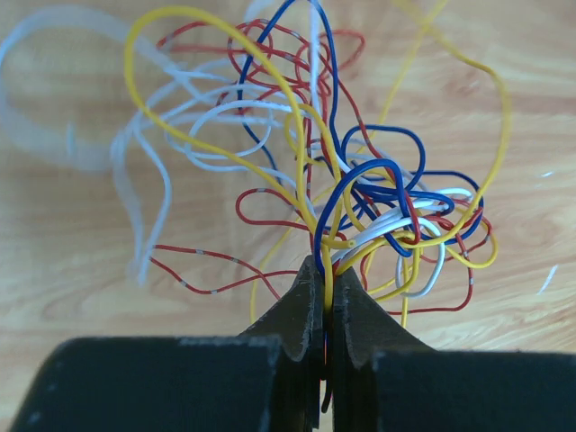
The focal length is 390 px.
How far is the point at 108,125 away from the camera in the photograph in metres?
0.17

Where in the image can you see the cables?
(339, 171)

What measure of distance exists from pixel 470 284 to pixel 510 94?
0.14 m

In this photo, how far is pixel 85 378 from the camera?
34 millimetres

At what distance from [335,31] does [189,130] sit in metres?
0.09

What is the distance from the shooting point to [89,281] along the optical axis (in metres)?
0.18

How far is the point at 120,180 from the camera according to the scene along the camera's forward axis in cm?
17.3

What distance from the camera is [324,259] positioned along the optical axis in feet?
0.41

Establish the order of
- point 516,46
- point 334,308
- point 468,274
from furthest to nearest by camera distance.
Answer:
point 468,274 > point 516,46 > point 334,308

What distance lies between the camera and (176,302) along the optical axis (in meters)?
0.20

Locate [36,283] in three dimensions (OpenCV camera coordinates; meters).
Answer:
(-0.103, 0.028, 0.171)

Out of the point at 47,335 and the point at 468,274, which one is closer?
the point at 47,335

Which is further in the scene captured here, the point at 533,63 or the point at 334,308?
the point at 533,63

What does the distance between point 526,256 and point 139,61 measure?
314mm

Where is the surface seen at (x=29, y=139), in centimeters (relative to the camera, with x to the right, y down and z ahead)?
(-9.6, -2.9, 15.7)

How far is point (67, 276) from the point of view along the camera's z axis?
0.573 feet

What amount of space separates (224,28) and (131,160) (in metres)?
0.07

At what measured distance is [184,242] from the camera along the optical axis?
0.627 feet
